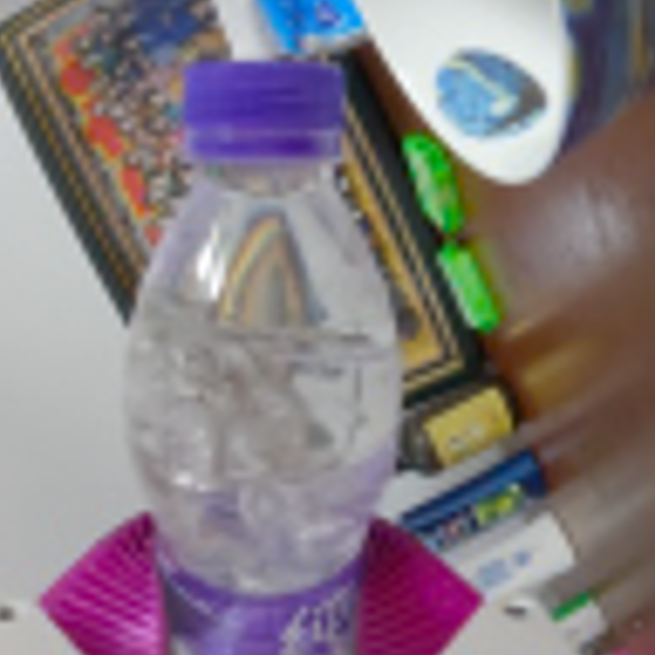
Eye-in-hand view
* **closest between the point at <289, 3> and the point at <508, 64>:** The point at <508, 64>
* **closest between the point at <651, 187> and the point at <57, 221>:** The point at <651, 187>
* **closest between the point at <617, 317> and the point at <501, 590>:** The point at <617, 317>
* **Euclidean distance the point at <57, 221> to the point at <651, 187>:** 610 millimetres
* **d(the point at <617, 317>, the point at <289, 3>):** 315 millimetres
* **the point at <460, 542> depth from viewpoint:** 636 millimetres
